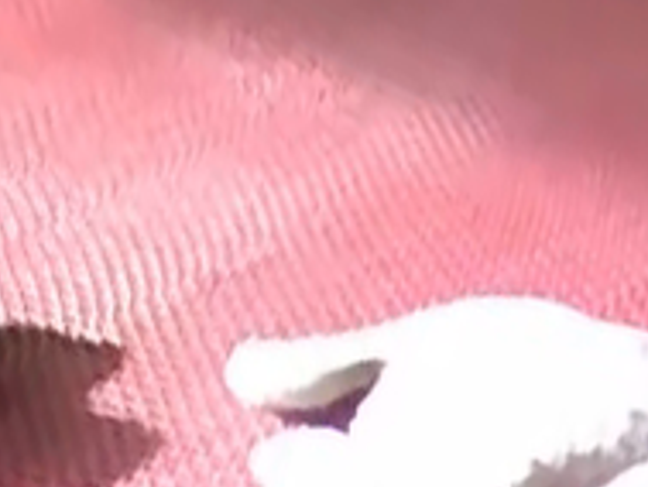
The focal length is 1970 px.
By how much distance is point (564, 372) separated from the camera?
18.85 inches

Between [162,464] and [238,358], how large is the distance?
0.037 meters

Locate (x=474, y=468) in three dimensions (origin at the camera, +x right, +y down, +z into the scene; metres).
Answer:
(0.035, 0.052, 0.457)

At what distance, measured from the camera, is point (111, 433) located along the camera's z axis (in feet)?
1.654

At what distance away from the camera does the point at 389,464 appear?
46.3 centimetres

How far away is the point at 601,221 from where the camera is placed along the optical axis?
0.599m

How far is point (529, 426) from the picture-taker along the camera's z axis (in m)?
0.461

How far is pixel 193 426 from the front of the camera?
19.91 inches

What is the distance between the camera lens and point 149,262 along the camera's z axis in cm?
57.1

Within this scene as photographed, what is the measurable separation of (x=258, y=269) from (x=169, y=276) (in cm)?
2.6

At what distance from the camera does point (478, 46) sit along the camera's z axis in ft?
3.496

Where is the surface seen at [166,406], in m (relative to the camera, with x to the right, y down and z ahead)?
(-0.041, 0.043, 0.512)

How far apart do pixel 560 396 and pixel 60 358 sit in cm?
14.2

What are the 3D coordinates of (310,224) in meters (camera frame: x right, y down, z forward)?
(-0.004, -0.006, 0.590)

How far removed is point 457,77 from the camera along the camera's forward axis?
110.5cm
